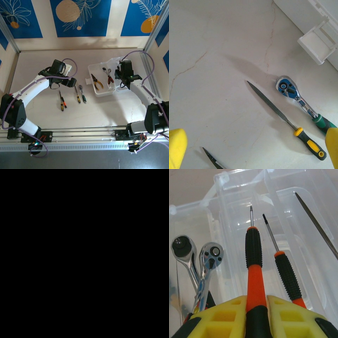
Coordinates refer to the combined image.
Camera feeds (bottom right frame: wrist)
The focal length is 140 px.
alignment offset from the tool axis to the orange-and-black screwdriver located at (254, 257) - 0.1 inches to the left, then 0.9 inches up.
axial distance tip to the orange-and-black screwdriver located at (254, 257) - 0.9 inches.
